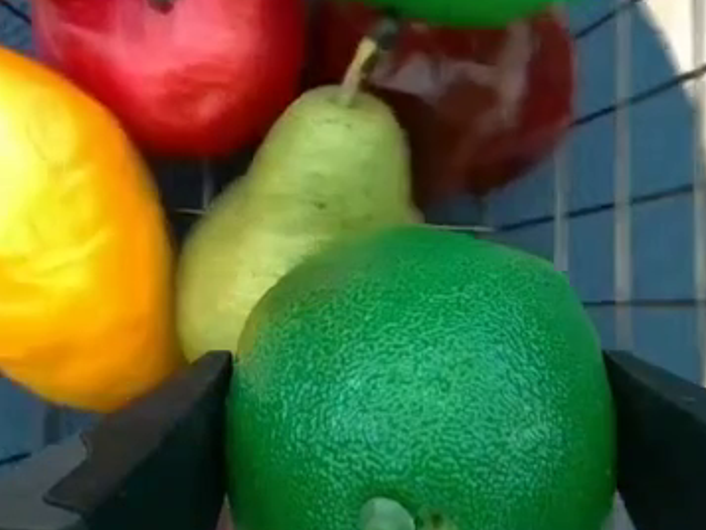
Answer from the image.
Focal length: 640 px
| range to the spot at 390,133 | 160 millimeters |
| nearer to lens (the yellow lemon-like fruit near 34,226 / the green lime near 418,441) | the green lime |
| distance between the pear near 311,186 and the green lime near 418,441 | 88 millimeters |
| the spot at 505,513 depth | 80 millimeters |
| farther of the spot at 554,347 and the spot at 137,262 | the spot at 137,262 |
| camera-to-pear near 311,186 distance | 155 millimeters |
